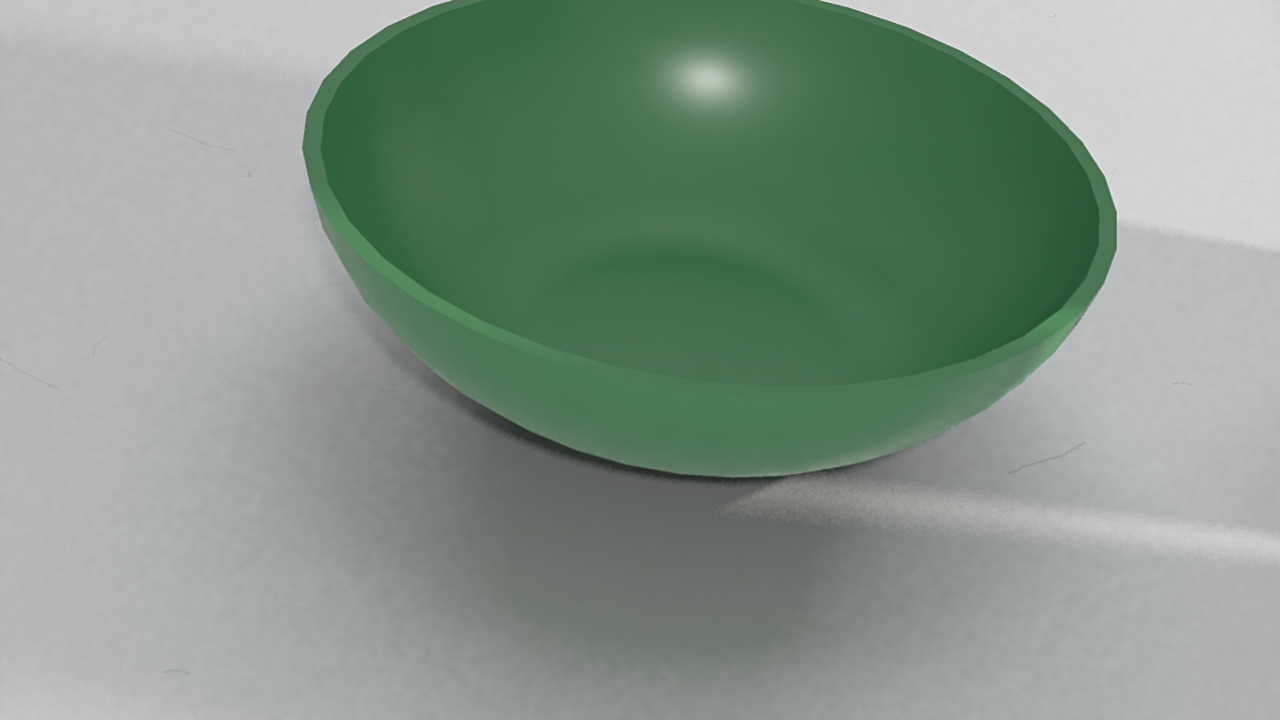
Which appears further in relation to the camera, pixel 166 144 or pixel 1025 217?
pixel 166 144

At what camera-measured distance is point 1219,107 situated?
600 mm

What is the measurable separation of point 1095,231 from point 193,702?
170 millimetres

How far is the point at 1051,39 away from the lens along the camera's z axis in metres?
0.62

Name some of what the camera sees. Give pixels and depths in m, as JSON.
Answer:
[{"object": "bowl", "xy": [707, 223], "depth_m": 0.528}]

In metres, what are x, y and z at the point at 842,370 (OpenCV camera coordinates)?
(0.035, 0.002, 0.493)

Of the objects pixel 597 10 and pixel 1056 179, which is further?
pixel 597 10

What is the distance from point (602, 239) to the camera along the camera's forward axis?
520 millimetres

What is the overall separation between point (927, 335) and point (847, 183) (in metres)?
0.04

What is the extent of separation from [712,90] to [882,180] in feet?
0.12

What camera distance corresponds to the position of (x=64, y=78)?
556 mm

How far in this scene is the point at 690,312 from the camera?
50.3 centimetres

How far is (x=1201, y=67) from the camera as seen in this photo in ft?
2.02

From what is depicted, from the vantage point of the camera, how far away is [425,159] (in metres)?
0.51

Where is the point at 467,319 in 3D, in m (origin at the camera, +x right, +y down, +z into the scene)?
(-0.026, -0.006, 0.430)

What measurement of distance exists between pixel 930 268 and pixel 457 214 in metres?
0.09

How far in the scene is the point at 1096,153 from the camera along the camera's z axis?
57.7cm
